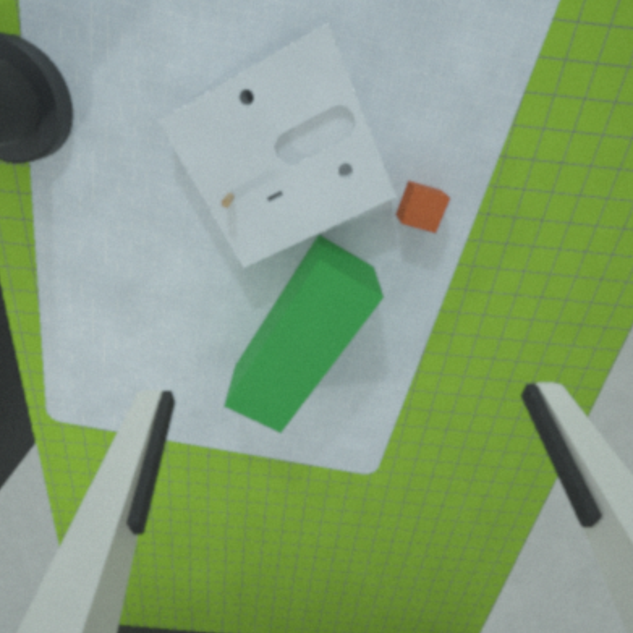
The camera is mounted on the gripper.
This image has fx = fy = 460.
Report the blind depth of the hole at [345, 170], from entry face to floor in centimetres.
1.0
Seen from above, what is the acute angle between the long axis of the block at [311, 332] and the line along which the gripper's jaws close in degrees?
58
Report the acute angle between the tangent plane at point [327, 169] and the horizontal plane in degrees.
0
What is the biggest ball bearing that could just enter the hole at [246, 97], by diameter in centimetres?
1.1
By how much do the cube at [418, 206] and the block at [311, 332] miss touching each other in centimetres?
4.8
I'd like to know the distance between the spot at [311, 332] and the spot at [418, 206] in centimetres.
12.9
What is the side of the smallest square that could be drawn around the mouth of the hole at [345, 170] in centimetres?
1.1
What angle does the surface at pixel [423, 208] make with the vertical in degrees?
90
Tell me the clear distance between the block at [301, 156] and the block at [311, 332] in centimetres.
1.0
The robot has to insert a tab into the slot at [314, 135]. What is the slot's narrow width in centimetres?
2.3
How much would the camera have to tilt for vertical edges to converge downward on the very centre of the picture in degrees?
28
